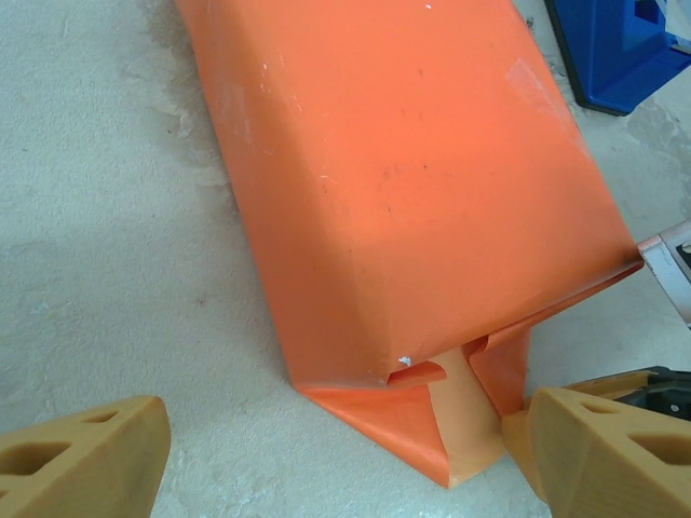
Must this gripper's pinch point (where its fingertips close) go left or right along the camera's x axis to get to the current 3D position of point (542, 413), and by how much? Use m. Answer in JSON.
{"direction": "right", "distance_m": 0.042}

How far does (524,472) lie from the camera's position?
0.614 feet

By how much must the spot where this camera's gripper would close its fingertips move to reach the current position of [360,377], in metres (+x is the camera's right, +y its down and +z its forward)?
(0.005, 0.005, 0.042)

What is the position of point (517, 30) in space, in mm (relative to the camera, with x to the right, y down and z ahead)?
(86, -110, 203)

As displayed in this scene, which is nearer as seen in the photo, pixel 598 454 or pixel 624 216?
pixel 598 454

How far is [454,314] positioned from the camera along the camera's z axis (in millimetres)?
141

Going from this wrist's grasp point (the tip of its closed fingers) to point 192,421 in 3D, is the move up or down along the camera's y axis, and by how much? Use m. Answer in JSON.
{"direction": "down", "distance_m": 0.030}

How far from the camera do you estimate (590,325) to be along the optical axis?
0.27 meters

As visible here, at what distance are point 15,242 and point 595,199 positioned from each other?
9.51 inches

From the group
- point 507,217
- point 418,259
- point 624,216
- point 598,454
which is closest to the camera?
point 598,454

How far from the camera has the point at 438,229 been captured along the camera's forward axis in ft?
0.48

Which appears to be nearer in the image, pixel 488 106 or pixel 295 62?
pixel 295 62

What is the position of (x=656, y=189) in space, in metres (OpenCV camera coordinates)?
(0.272, -0.058, 0.358)

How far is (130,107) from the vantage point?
19.1cm

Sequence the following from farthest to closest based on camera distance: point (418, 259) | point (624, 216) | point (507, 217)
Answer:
point (624, 216)
point (507, 217)
point (418, 259)

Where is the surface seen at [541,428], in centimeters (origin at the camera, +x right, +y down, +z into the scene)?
(4.2, 3.7, 8.8)

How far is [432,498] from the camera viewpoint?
0.631ft

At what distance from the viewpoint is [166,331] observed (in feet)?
0.55

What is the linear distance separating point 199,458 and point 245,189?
107 millimetres

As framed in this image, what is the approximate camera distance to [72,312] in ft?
0.52

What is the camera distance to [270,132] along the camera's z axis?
5.72 inches

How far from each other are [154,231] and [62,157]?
4.8 centimetres

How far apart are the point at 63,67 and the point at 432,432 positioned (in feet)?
0.77

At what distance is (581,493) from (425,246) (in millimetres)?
84

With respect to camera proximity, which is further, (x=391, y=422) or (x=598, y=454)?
(x=391, y=422)

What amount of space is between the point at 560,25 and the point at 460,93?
0.888ft

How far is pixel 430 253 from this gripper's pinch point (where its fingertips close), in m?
0.07
